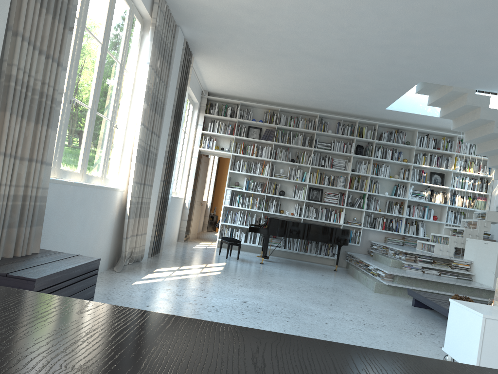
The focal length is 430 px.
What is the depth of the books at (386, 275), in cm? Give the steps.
Edges: (377, 272), (394, 276)
True span ≈ 26.2 cm
Span in pixels = √((394 − 377)² + (276 − 272)²) = 17 px
Distance = focal length × true span / span in pixels = 430 × 26.2 / 17 = 662.7 cm
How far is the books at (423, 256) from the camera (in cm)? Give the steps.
Edges: (415, 256), (432, 257)
True span ≈ 28.4 cm
Span in pixels = √((432 − 415)² + (257 − 256)²) = 17 px
Distance = focal length × true span / span in pixels = 430 × 28.4 / 17 = 718.4 cm
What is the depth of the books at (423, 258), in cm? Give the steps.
Edges: (416, 257), (432, 259)
True span ≈ 27.6 cm
Span in pixels = √((432 − 416)² + (259 − 257)²) = 16 px
Distance = focal length × true span / span in pixels = 430 × 27.6 / 16 = 741.8 cm
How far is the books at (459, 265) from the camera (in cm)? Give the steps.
Edges: (451, 265), (470, 267)
True span ≈ 30.7 cm
Span in pixels = √((470 − 451)² + (267 − 265)²) = 19 px
Distance = focal length × true span / span in pixels = 430 × 30.7 / 19 = 694.8 cm
